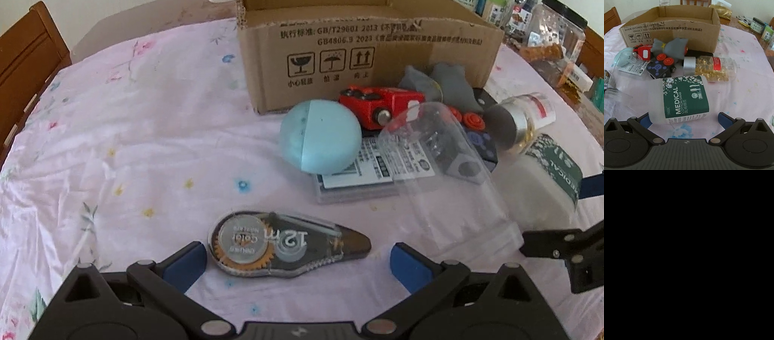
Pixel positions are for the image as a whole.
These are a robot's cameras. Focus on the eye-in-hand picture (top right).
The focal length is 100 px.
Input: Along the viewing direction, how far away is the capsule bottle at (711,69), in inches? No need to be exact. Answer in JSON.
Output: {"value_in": 6}
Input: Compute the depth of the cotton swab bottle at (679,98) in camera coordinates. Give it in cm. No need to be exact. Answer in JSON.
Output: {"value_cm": 12}
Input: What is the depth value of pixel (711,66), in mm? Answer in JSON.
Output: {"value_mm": 149}
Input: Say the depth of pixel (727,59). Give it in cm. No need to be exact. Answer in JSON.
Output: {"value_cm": 16}
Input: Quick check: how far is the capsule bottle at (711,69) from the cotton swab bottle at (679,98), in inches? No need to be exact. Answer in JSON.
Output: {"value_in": 3}
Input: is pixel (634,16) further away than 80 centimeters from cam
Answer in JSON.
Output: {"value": false}
